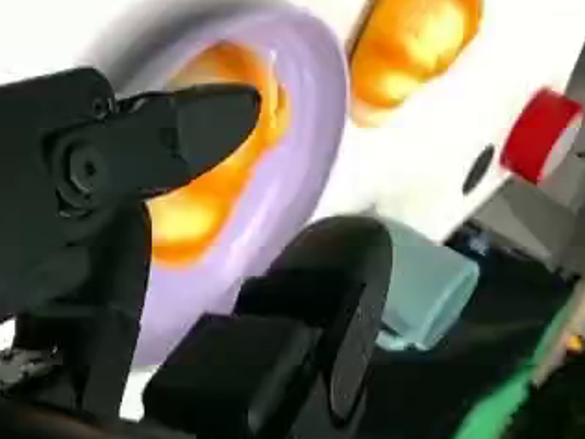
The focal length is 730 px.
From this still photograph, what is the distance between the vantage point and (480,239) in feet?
4.20

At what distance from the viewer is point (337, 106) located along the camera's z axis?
16.23 inches

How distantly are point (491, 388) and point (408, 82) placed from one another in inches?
29.40

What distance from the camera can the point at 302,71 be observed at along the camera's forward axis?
1.273 feet

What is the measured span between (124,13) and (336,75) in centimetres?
13.8

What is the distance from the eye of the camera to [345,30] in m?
0.42

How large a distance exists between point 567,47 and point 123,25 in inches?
25.67

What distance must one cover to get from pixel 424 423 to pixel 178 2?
0.81 m

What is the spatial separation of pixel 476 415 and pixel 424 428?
0.429 ft

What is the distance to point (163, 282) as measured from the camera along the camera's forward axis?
38.4 cm

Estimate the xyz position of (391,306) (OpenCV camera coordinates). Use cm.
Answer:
(7.5, 6.8, 55.8)

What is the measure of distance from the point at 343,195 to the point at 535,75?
1.136 ft

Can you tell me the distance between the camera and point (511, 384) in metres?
1.18

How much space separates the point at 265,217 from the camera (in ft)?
1.42

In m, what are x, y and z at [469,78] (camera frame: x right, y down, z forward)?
(0.144, -0.114, 0.623)

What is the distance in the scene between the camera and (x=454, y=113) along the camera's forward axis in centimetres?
63.9

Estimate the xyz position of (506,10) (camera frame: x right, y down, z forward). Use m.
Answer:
(0.169, -0.165, 0.610)

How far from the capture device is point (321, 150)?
0.43 meters
